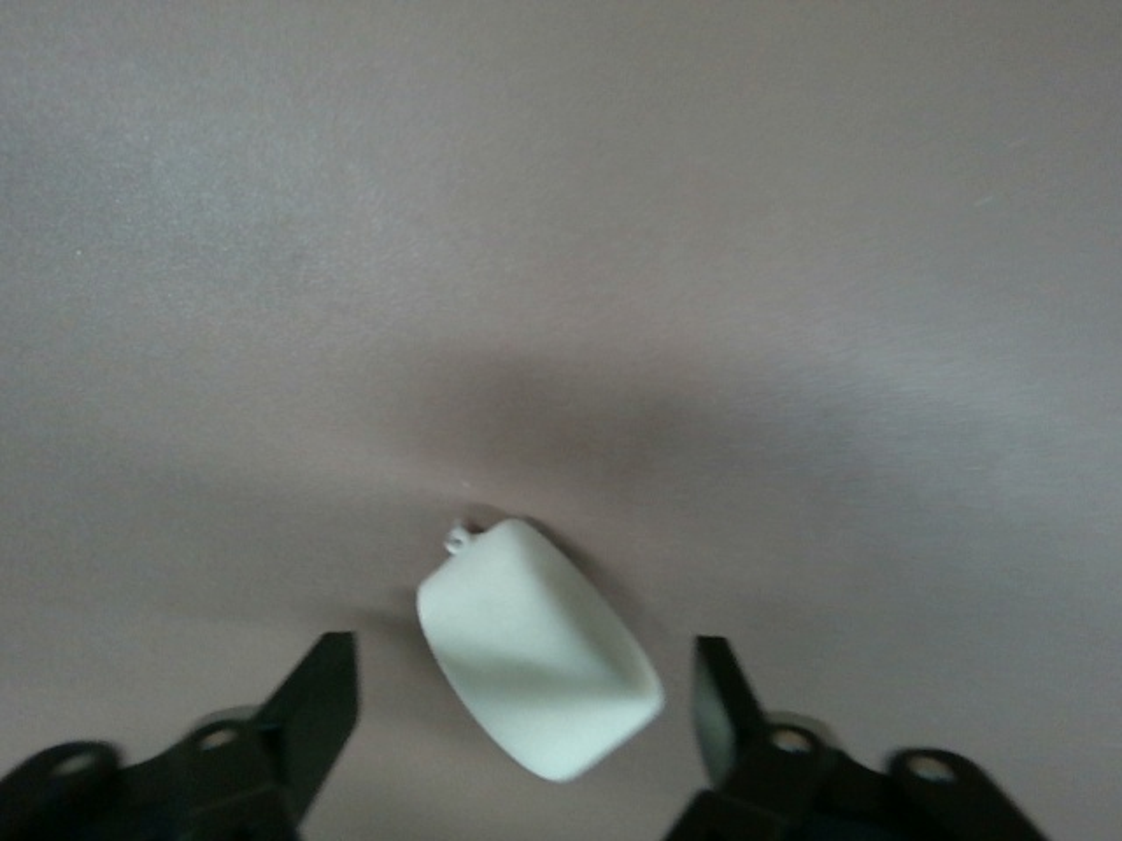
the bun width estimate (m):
0.042
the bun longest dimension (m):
0.065
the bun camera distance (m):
0.157
